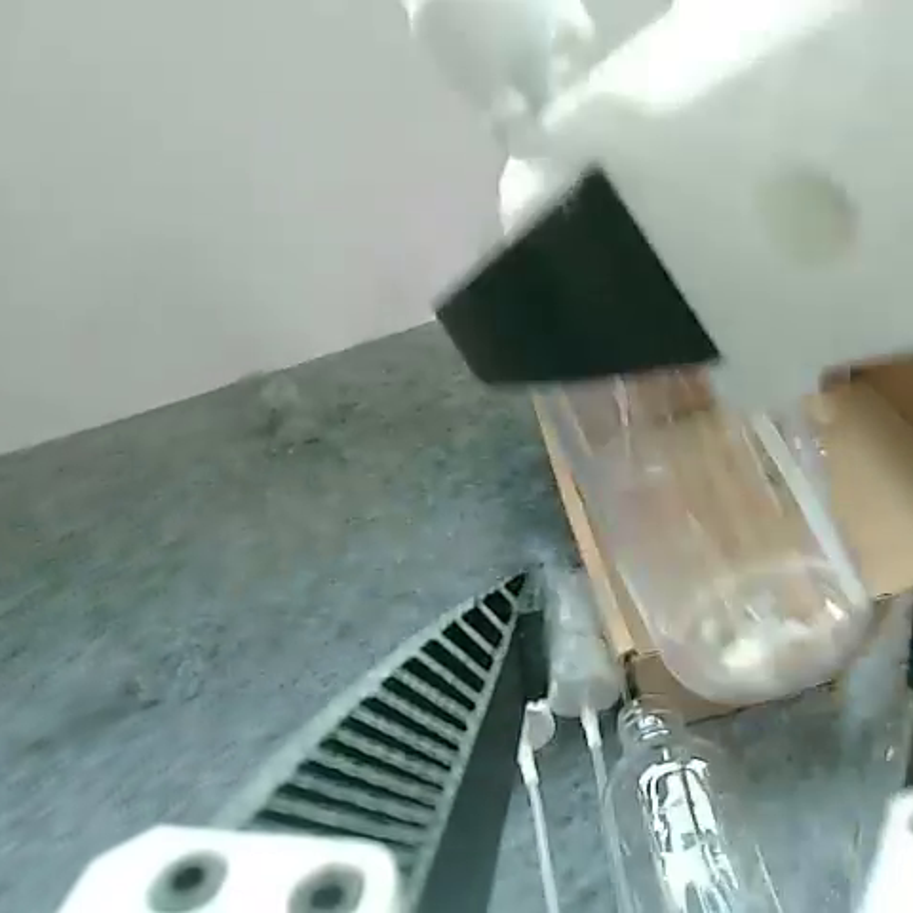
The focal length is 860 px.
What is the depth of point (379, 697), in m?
0.100
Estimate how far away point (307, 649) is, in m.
0.313
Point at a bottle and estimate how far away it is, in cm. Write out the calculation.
Location: (687, 854)
Edge pixels: (605, 827), (741, 799)
Span in pixels = sqrt((741 - 605)^2 + (827 - 799)^2) = 139 px
Actual span ≈ 4.0 cm
Depth = focal length * actual span / span in pixels = 860 * 4.0 / 139 = 24.7 cm
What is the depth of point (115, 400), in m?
0.449
